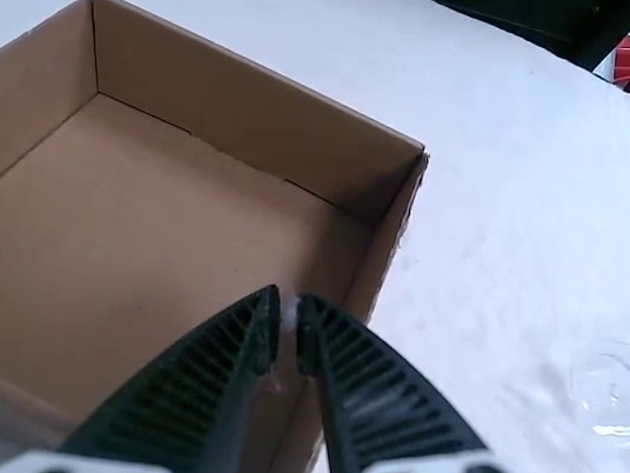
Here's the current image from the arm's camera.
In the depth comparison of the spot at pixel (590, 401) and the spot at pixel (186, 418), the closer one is the spot at pixel (186, 418).
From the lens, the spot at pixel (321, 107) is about 23 centimetres away.
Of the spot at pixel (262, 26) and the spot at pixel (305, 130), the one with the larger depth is the spot at pixel (262, 26).
